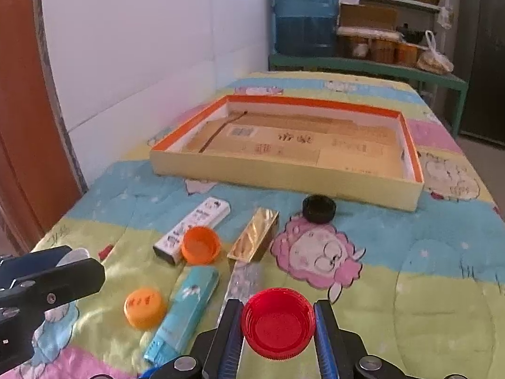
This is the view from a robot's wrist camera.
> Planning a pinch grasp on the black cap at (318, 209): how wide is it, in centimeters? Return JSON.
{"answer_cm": 3.0}
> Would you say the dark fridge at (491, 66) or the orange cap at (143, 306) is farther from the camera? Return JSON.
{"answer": "dark fridge"}
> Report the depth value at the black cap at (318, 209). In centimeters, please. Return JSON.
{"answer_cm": 25.6}
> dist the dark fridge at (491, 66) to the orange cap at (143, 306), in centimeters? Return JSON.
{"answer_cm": 229.4}
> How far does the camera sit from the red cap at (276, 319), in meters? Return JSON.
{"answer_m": 0.120}
